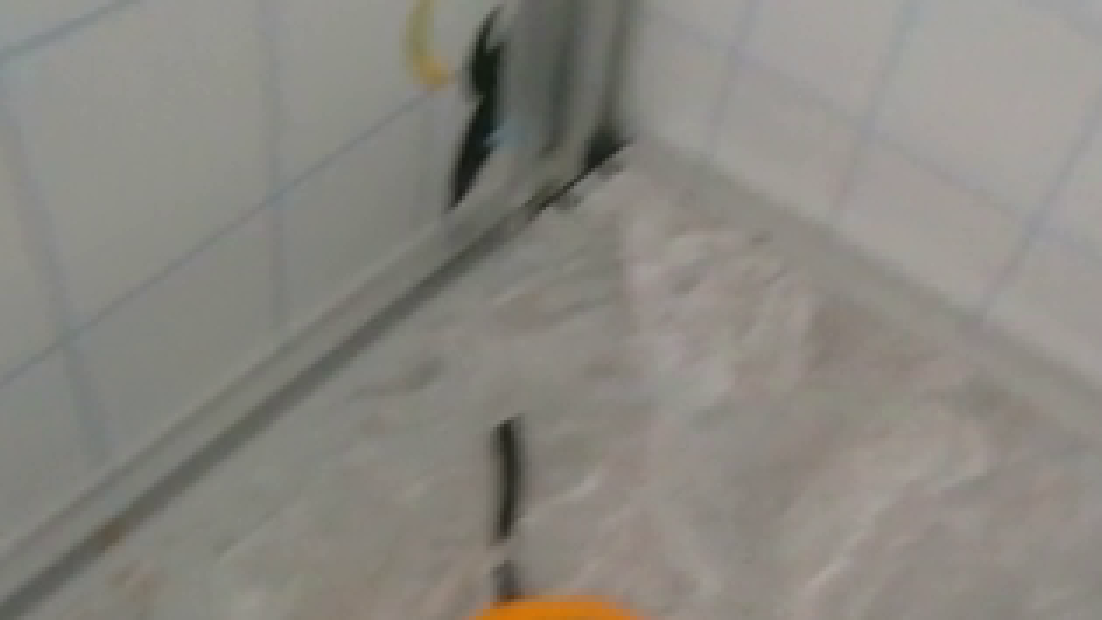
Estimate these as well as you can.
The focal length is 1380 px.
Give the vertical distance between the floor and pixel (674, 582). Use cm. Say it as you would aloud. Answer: Zero centimetres
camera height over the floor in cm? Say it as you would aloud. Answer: Thirty-five centimetres
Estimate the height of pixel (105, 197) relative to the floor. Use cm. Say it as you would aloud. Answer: Seven centimetres
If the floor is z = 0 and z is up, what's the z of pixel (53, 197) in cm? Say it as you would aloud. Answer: Seven centimetres
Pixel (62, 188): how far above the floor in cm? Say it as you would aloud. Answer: Eight centimetres
